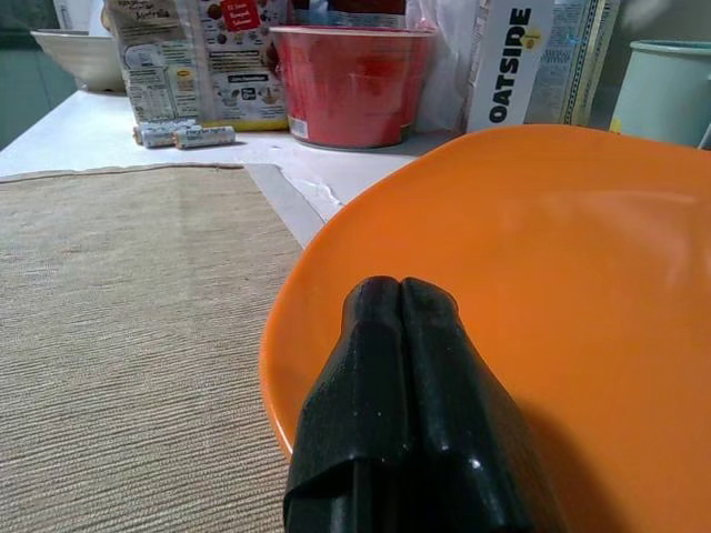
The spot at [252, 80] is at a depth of 38.5 centimetres.
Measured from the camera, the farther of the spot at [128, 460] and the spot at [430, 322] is the spot at [128, 460].
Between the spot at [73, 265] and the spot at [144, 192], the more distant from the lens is the spot at [144, 192].
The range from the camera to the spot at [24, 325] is 14.9 centimetres.
